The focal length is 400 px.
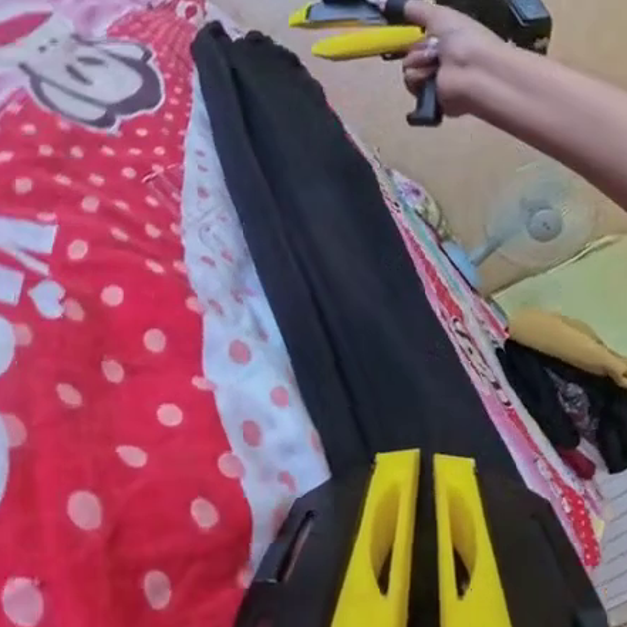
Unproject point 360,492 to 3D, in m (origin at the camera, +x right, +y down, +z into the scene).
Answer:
(0.011, 0.045, 0.097)

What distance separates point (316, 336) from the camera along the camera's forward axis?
165mm

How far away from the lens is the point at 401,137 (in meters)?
1.315

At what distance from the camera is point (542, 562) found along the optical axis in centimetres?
6.3

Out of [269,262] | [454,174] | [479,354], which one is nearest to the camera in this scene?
[269,262]

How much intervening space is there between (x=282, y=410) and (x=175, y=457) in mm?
44

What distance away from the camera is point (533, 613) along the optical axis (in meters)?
0.052

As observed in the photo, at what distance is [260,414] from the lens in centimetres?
11.8

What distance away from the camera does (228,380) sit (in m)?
0.121

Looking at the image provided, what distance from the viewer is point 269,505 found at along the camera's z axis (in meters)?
0.094

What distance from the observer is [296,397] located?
0.139m

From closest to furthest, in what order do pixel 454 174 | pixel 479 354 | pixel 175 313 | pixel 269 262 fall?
pixel 175 313
pixel 269 262
pixel 479 354
pixel 454 174

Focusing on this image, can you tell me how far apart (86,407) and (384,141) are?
4.564ft

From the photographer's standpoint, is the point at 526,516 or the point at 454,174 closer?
the point at 526,516

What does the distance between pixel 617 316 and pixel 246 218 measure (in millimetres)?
1956

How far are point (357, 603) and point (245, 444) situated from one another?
0.053 m

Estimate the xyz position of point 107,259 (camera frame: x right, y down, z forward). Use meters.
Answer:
(-0.067, -0.021, 0.130)

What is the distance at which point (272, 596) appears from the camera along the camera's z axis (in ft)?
0.224

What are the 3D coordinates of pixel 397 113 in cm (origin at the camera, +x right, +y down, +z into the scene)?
(22.1, -65.6, 125.9)

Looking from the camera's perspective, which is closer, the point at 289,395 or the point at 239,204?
the point at 289,395

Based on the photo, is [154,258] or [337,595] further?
[154,258]

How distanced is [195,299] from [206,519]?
0.264 feet
